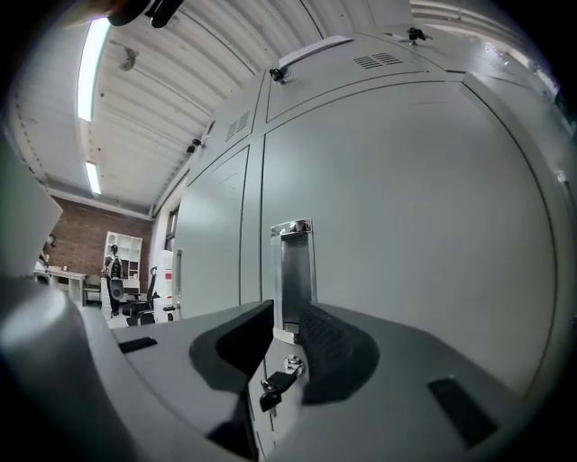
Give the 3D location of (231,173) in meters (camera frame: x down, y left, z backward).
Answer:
(-0.090, 0.091, -0.195)

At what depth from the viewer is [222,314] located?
0.233 ft

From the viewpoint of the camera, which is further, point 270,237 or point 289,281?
point 270,237

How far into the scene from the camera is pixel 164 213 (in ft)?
8.514

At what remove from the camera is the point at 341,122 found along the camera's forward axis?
0.112 metres

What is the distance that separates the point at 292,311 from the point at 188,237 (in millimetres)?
247

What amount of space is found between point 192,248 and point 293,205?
0.703 ft

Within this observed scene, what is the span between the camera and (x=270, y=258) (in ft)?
0.406

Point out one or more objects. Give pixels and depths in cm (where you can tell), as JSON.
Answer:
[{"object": "key", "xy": [275, 383]}, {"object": "handle", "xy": [294, 271], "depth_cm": 10.8}]

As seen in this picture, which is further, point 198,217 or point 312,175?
point 198,217

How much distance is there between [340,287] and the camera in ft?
0.287

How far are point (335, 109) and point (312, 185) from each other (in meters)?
0.102

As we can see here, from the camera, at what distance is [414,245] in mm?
68

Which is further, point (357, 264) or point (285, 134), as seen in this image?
point (285, 134)

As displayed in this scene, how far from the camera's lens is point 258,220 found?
0.142m

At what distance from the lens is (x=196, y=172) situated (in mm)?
296

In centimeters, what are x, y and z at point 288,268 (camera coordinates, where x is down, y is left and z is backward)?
(3.1, 0.1, -11.1)

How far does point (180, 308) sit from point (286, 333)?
265 millimetres
